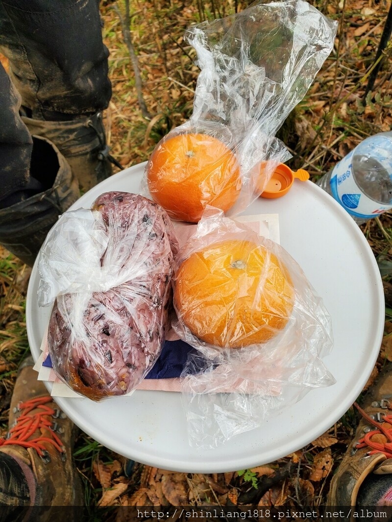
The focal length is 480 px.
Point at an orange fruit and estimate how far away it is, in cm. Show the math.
Pixel: (233, 294)
Edge pixels: (174, 288), (292, 299)
Apparent size = √((292 − 174)² + (299 − 288)²) = 119 px
True size ≈ 7.1 cm
Distance = focal length × true size / apparent size = 480 × 7.1 / 119 = 28.6 cm
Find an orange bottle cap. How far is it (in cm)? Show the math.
Pixel: (282, 181)
Edge pixels: (261, 195), (303, 169)
Apparent size = √((303 − 261)² + (195 − 169)²) = 49 px
True size ≈ 4.0 cm
Distance = focal length × true size / apparent size = 480 × 4.0 / 49 = 39.2 cm
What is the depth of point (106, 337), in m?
0.272
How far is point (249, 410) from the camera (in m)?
0.308
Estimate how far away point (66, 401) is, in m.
0.326
